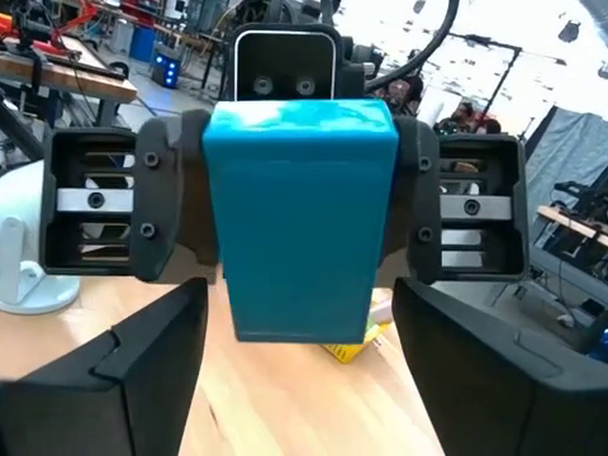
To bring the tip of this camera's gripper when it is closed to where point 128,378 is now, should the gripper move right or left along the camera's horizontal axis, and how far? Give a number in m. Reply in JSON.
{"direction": "left", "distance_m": 0.026}

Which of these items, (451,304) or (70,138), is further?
(70,138)

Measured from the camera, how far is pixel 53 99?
1909 mm

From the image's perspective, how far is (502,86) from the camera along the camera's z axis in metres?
4.911

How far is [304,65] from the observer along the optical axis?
0.190m

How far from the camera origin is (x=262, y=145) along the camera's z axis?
0.083 meters

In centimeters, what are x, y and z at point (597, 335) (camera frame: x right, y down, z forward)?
(192.7, 70.8, 286.6)

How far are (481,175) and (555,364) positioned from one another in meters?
0.128

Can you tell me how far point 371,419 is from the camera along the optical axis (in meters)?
0.480

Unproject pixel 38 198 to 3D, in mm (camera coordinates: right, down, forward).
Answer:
(-248, -28, 359)

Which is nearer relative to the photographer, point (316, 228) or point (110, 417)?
point (110, 417)

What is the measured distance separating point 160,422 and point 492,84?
18.152 feet

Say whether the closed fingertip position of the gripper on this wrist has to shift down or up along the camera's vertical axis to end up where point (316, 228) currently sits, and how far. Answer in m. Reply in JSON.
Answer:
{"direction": "up", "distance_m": 0.018}

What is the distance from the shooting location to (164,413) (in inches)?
2.84

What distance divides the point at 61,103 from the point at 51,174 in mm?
2196

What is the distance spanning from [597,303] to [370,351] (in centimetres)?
323.2

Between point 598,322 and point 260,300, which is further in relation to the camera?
point 598,322

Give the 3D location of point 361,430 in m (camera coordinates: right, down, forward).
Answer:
(0.063, 0.225, 0.460)

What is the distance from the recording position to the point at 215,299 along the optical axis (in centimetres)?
57.2

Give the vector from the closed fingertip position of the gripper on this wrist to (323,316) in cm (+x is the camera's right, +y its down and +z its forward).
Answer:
(0.5, 0.6, 0.6)

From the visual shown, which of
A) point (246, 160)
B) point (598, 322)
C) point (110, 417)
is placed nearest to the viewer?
point (110, 417)

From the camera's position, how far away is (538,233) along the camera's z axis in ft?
10.706

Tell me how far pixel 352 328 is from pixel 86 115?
207.0cm

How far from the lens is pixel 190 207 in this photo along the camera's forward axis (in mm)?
132

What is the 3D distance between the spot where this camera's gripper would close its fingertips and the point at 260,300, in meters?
0.013

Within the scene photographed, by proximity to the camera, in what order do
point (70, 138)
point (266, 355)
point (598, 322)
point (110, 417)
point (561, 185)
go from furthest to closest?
point (561, 185), point (598, 322), point (266, 355), point (70, 138), point (110, 417)

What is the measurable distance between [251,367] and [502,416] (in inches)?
17.39
